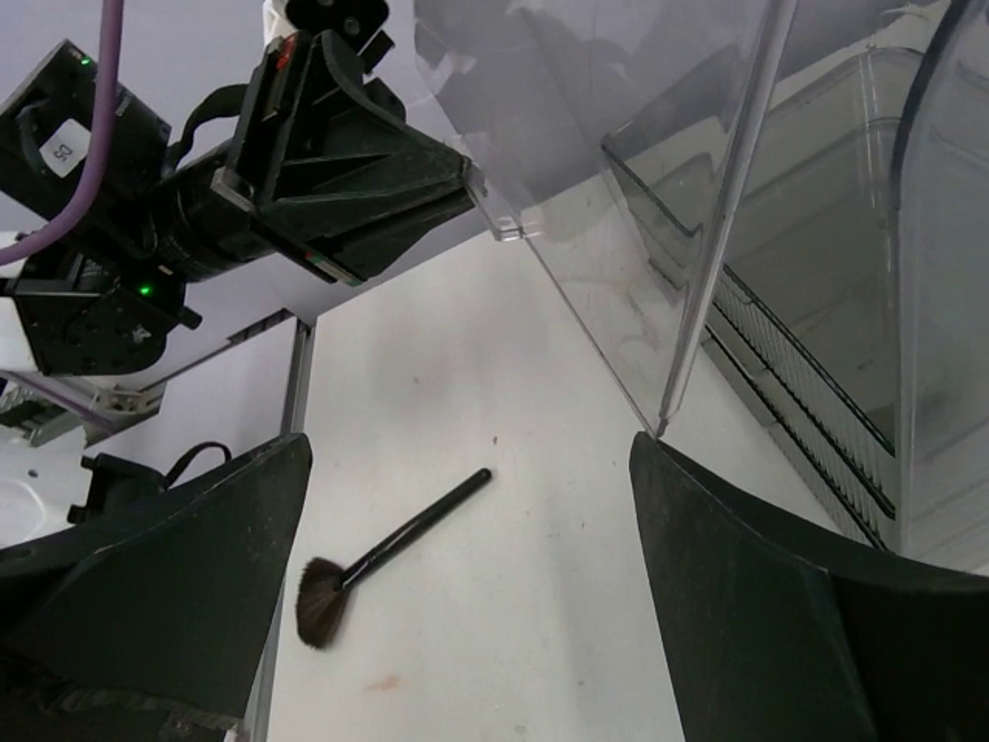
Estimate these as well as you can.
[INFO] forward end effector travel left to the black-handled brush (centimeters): 9
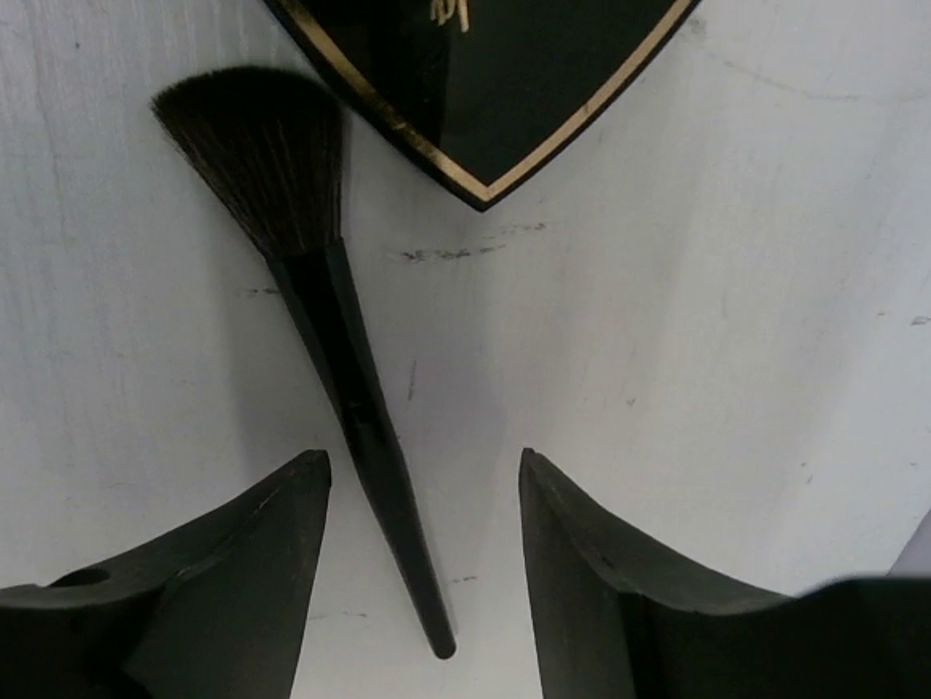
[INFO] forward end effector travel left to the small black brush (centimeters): 2
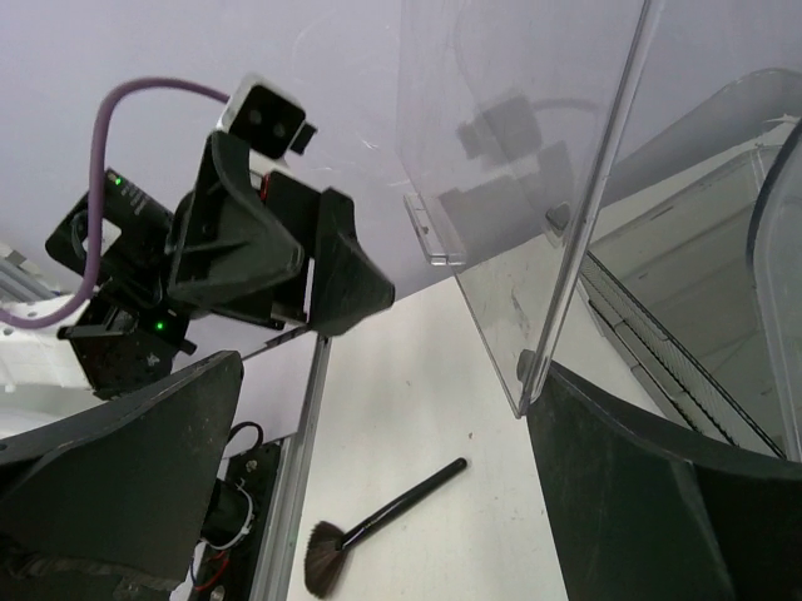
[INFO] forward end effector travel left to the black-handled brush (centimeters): 4
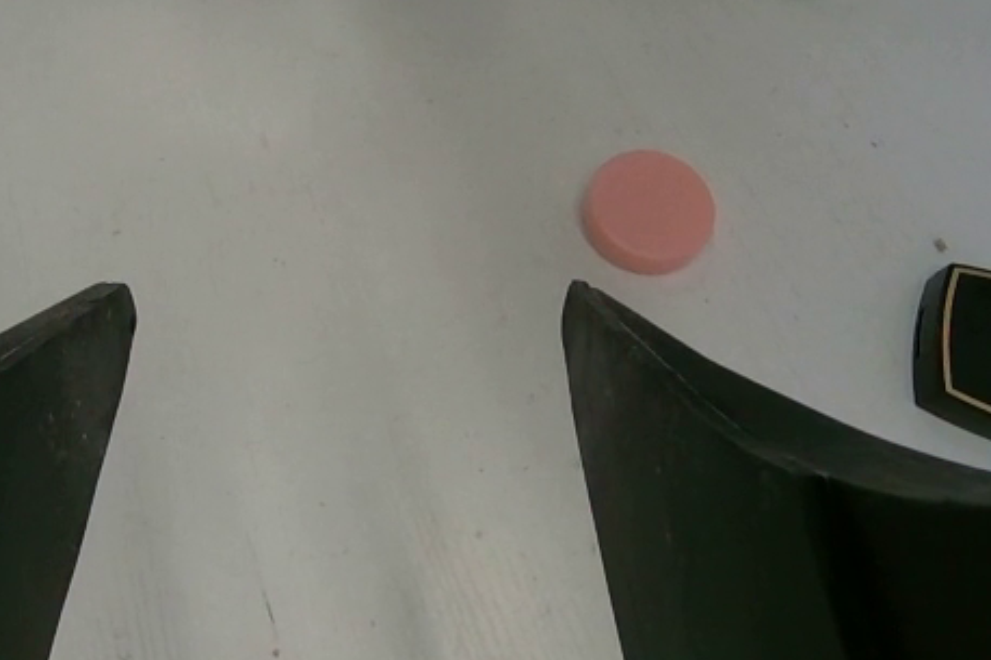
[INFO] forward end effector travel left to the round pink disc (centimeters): 15
